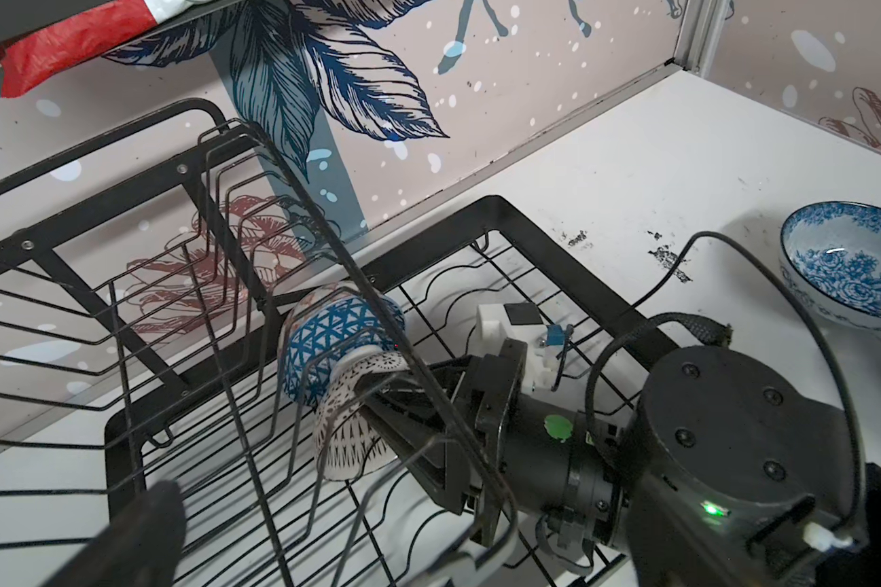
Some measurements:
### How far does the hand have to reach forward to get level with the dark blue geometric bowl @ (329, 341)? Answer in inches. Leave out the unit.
8.6

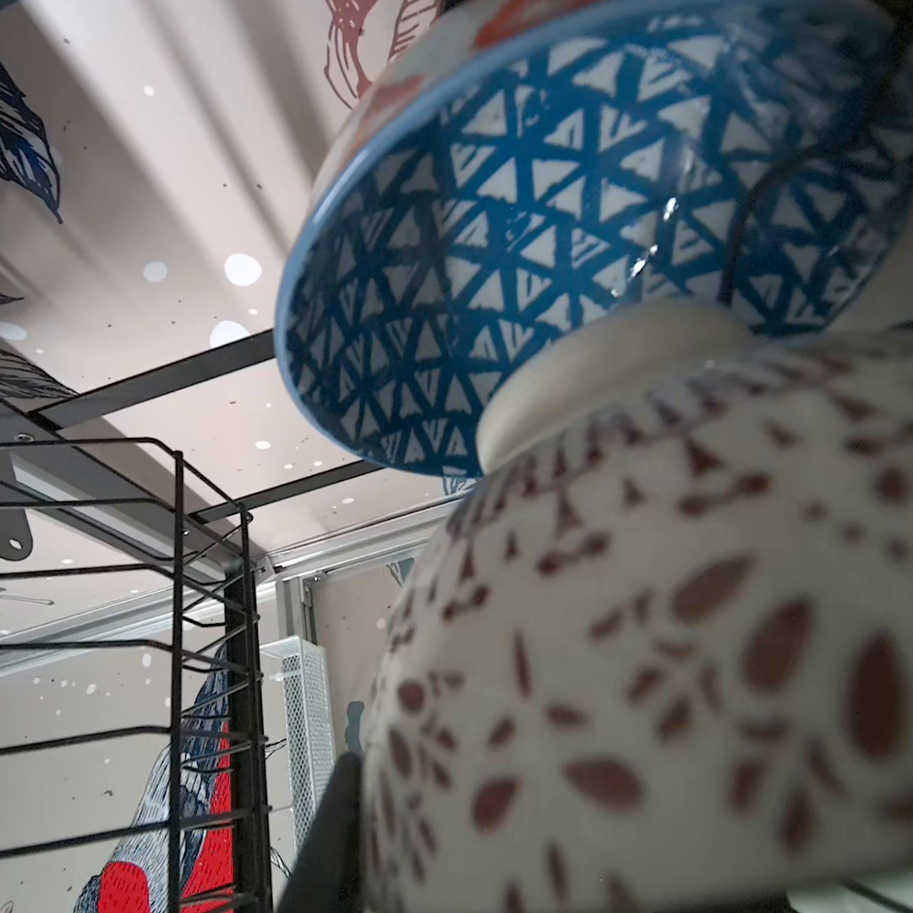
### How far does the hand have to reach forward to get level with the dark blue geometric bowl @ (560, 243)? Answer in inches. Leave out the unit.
3.9

